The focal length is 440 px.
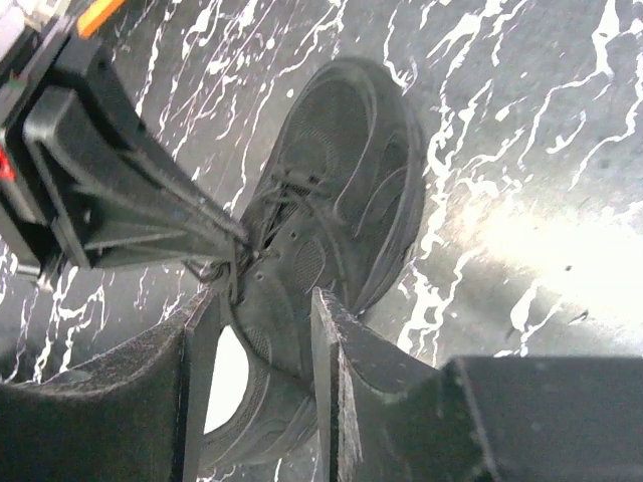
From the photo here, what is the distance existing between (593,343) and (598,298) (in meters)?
0.026

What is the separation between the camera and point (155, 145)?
0.195 m

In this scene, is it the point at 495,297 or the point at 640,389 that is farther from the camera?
the point at 495,297

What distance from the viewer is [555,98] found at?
0.273 metres

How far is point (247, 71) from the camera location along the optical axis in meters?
0.361

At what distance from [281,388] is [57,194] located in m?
0.157

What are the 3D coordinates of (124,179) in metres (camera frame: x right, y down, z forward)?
(-0.082, -0.026, 0.174)

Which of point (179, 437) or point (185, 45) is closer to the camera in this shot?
point (179, 437)

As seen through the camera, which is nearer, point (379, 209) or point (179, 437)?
point (179, 437)

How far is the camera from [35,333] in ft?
1.471

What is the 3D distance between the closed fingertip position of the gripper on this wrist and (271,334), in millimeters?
94

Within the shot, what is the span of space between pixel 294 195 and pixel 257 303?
0.215ft

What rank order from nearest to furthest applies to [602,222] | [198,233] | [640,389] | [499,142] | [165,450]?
[640,389], [165,450], [198,233], [602,222], [499,142]

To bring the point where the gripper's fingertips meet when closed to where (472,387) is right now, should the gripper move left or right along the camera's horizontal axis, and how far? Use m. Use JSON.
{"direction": "right", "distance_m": 0.032}

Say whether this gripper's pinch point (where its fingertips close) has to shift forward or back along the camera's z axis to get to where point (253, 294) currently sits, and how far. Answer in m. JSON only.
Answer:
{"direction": "forward", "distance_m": 0.085}

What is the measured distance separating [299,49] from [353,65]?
0.330 ft

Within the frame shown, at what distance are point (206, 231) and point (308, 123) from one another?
0.310ft

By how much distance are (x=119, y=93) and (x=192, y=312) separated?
113 millimetres

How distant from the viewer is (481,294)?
0.282 m

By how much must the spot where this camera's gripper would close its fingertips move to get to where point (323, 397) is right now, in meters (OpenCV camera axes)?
(0.020, 0.020, -0.038)

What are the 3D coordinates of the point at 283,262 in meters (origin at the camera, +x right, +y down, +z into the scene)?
(-0.021, 0.012, 0.240)

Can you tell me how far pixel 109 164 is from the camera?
16.7cm

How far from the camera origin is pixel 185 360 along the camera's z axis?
9.2 cm

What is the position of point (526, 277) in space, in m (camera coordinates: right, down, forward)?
(0.123, 0.022, 0.273)

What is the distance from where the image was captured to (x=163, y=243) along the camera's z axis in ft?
0.716

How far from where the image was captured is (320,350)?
0.114 metres

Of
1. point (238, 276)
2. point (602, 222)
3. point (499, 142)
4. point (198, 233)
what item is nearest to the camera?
point (198, 233)
